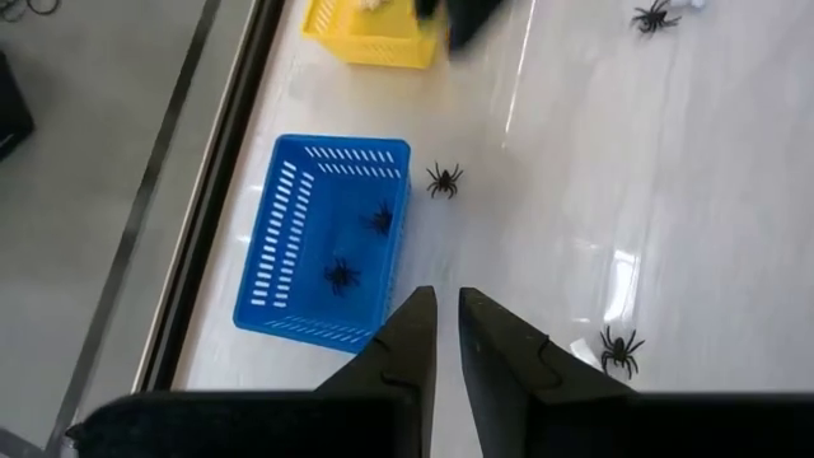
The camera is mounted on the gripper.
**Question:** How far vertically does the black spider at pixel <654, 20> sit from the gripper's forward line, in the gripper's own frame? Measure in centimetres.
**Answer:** up by 10.3

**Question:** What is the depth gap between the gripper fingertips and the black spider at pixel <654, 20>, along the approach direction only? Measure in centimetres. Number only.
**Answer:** 26.8

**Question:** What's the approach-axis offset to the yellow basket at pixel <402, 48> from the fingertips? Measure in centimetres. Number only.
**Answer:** 26.6

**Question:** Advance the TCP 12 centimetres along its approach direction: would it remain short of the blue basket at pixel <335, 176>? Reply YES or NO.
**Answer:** YES.

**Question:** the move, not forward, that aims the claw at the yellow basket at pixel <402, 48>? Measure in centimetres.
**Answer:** left by 1.8; up by 8.2

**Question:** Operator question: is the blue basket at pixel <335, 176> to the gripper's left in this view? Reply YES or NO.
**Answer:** YES.

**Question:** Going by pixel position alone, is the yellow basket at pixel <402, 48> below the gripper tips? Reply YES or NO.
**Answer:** NO.

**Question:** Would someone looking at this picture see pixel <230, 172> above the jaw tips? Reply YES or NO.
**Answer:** YES.

